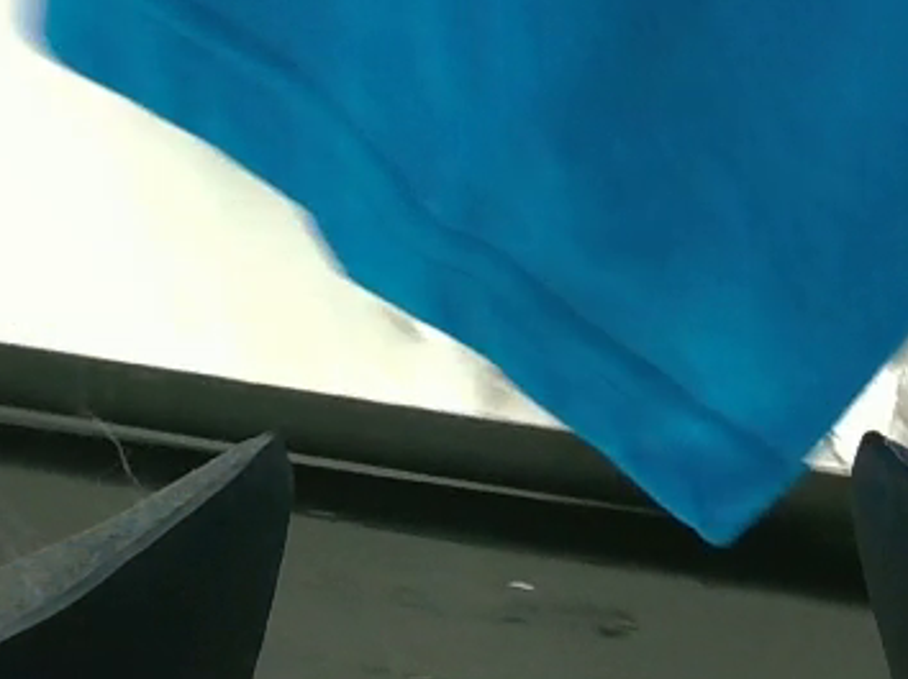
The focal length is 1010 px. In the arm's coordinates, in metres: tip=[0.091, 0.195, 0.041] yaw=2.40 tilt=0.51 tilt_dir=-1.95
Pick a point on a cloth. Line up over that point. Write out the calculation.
Cloth: pixel (655, 39)
Spot straight below the gripper: (607, 365)
Gap right in the picture ≈ 0.007 m
Gap up in the picture ≈ 0.057 m
Picture right, in the arm's axes = (cos(yaw), sin(yaw)) = (cos(2.40), sin(2.40)) = (-0.737, 0.675)
Picture up, in the arm's axes = (-sin(yaw), cos(yaw)) = (-0.675, -0.737)
Move = gap right × picture right + gap up × picture up = 0.007 × (-0.737, 0.675) + 0.057 × (-0.675, -0.737) = (-0.044, -0.037) m
Target = tip + move = (0.091, 0.195) + (-0.044, -0.037) = (0.047, 0.158) m
Distance to move = √((-0.044)² + (-0.037)²) = 0.057 m
Lined up to begin with (within 0.02 m)? 0.057 ≥ 0.02, so no
